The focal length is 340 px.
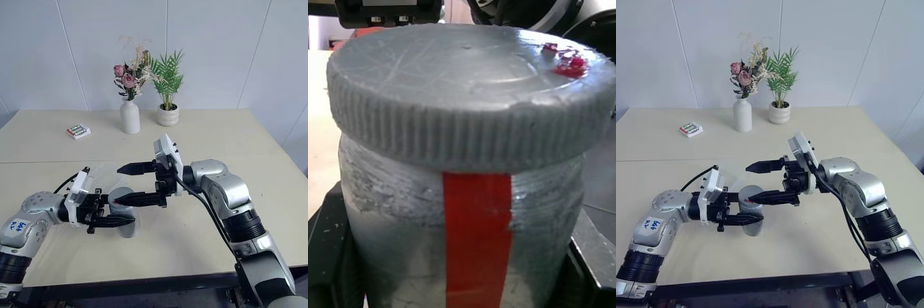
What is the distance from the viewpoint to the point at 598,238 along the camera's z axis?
0.07 meters

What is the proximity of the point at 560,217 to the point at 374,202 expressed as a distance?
0.03 m

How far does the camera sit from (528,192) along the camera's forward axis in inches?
2.19

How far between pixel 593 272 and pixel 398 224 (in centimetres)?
3.5

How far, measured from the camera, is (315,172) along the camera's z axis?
281 mm

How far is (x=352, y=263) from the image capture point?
0.06m

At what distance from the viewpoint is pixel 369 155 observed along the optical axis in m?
0.05

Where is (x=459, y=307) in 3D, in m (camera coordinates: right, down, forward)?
(-0.001, 0.028, 0.060)

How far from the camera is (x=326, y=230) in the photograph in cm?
6.3

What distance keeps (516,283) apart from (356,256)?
0.104 ft

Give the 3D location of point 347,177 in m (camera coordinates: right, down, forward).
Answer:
(-0.021, 0.004, 0.059)

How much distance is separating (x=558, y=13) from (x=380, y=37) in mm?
211

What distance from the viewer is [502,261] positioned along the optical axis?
0.06 m

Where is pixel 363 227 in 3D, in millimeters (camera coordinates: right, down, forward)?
(-18, 13, 60)

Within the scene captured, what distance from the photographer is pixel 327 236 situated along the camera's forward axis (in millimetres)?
62

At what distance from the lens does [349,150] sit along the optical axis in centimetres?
5.7

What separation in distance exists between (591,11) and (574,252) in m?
0.23
